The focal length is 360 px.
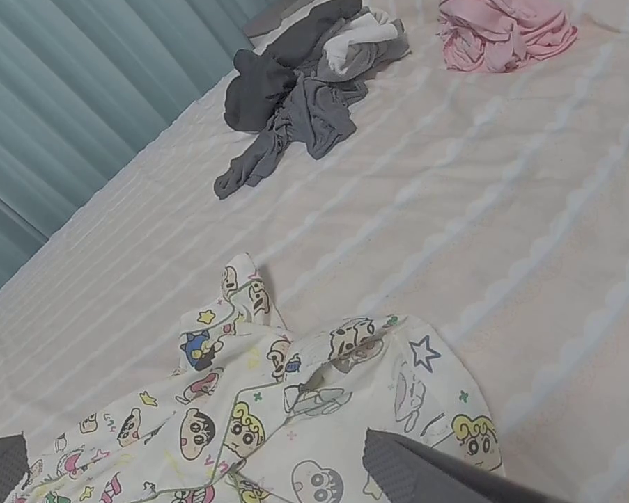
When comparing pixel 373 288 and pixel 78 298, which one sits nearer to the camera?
pixel 373 288

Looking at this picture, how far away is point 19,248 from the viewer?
1.241 metres

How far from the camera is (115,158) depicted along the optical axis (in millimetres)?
1355

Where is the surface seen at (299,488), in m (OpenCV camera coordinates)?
(-0.001, 0.188, 0.263)

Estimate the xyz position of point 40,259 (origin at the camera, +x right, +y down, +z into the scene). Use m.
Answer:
(-0.918, 0.026, 0.987)

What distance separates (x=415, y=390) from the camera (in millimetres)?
279

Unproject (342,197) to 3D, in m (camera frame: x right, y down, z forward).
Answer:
(0.036, -0.067, 0.470)

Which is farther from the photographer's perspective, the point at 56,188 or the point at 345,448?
the point at 56,188

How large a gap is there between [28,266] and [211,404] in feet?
3.770

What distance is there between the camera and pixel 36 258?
40.34 inches

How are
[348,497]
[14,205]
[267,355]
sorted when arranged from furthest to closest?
[14,205], [267,355], [348,497]

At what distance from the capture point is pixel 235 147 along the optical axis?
2.405 ft

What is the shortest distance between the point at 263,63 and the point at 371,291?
476 mm

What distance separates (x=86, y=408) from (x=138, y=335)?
13.4 cm

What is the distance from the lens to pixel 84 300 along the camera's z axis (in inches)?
24.96

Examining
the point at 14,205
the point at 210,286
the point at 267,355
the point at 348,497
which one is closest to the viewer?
the point at 348,497

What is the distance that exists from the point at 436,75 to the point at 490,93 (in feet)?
0.359

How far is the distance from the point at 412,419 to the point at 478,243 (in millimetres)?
167

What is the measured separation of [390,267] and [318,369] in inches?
5.06

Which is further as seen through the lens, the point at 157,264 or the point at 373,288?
the point at 157,264

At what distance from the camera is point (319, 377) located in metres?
0.300

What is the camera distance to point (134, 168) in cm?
104.5

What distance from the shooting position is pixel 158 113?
54.58 inches
